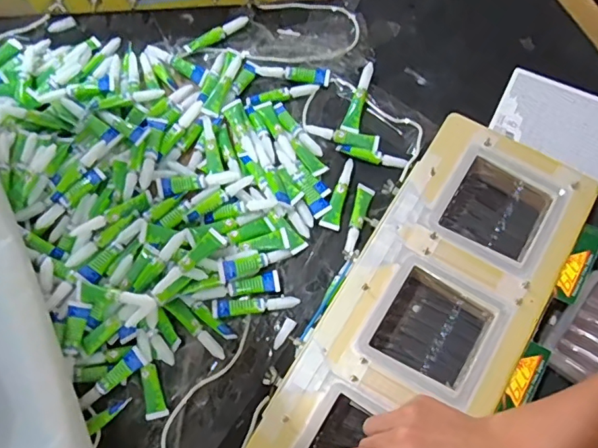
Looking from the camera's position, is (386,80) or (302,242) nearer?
(302,242)

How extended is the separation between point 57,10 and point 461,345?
0.589m

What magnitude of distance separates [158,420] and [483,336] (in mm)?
306

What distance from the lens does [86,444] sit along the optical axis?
1.349 feet

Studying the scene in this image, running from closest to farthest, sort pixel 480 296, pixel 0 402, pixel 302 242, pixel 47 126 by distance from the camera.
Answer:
pixel 0 402 → pixel 480 296 → pixel 302 242 → pixel 47 126

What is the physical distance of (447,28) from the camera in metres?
0.625

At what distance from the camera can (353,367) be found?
1.424ft

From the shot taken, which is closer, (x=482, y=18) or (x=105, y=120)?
(x=105, y=120)

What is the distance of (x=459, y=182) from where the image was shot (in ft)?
1.623

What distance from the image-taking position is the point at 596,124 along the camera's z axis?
21.42 inches

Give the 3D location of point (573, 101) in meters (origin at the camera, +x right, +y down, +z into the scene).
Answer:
(0.308, -0.136, 0.557)

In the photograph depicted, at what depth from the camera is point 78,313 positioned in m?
0.481

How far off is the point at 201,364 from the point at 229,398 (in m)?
0.042

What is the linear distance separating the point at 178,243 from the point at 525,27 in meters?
0.475

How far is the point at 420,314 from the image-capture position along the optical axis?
1.497 ft

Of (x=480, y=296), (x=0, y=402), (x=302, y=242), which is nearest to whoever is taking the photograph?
(x=0, y=402)

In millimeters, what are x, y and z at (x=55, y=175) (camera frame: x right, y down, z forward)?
(-244, -47, 543)

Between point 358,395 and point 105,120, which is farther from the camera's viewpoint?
point 105,120

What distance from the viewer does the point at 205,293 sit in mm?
491

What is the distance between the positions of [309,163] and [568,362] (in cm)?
31.6

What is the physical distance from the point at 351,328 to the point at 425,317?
0.070m

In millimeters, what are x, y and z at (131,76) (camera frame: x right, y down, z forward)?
(-181, -160, 591)

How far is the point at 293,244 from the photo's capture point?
51.4cm
